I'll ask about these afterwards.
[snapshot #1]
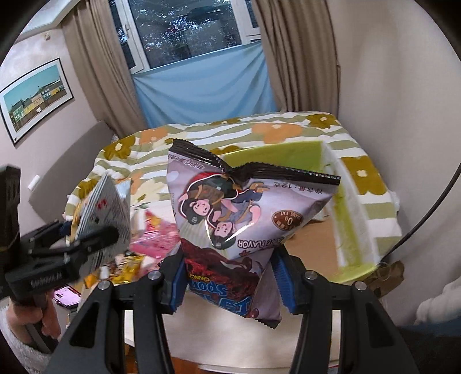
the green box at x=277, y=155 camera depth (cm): 39.7
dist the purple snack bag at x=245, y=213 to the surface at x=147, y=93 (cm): 177.7
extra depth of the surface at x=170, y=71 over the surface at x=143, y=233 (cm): 84.7
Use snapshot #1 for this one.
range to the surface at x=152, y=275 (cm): 7.3
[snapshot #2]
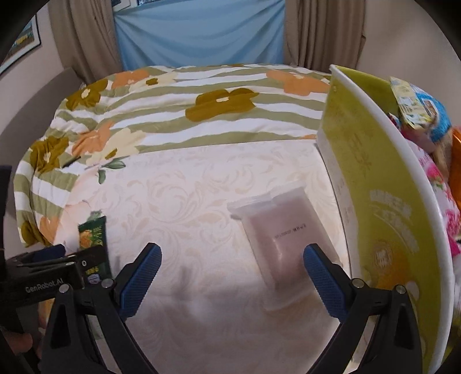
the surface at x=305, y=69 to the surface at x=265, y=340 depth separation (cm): 78.7
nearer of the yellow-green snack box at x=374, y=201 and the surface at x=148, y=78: yellow-green snack box at x=374, y=201
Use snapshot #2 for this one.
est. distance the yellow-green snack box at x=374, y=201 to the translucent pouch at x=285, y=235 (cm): 7.9
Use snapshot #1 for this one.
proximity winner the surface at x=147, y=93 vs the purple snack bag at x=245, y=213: purple snack bag at x=245, y=213
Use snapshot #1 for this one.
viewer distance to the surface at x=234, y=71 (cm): 122.3
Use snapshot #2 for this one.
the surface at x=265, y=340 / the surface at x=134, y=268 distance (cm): 12.5
